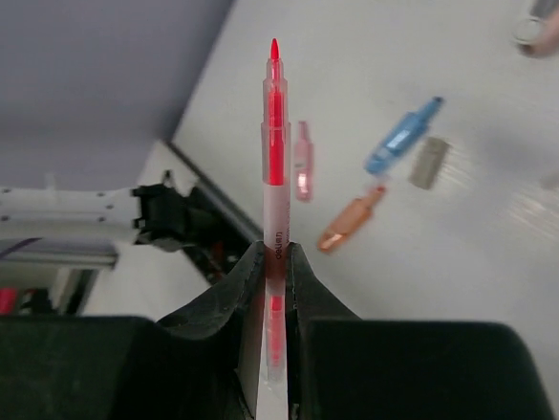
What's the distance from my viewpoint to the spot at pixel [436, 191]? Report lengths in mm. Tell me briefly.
Roughly 397 mm from the viewpoint.

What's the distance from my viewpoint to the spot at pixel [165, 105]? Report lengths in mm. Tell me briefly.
Roughly 789 mm from the viewpoint.

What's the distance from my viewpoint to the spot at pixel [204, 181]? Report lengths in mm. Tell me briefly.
Roughly 681 mm from the viewpoint.

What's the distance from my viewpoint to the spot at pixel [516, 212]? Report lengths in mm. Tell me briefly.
Roughly 342 mm from the viewpoint.

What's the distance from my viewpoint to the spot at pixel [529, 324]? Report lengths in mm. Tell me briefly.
Roughly 323 mm from the viewpoint.

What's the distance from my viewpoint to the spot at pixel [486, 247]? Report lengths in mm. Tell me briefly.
Roughly 355 mm from the viewpoint.

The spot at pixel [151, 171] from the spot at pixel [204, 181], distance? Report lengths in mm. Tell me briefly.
Just about 193 mm.

